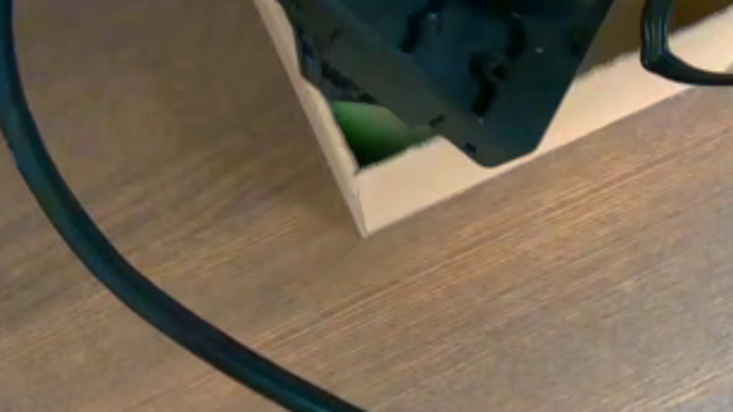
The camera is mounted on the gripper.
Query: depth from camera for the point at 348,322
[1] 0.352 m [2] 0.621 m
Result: 1
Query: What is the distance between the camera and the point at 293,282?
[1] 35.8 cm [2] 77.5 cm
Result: 1
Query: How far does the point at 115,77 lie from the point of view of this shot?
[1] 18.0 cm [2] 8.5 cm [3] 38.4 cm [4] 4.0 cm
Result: 3
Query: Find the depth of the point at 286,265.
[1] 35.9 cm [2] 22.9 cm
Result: 1
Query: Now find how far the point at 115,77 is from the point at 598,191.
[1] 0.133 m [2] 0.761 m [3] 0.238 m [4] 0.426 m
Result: 3
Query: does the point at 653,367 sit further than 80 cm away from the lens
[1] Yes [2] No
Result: 2
